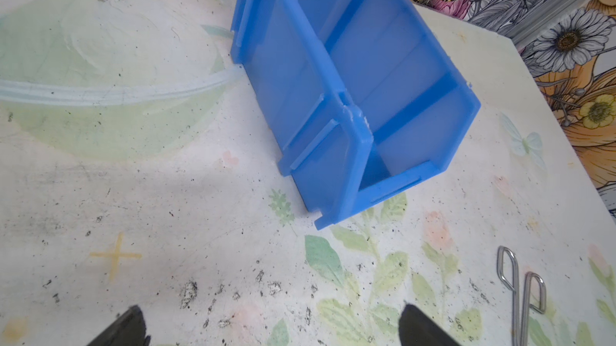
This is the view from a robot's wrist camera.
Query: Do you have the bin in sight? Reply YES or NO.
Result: YES.
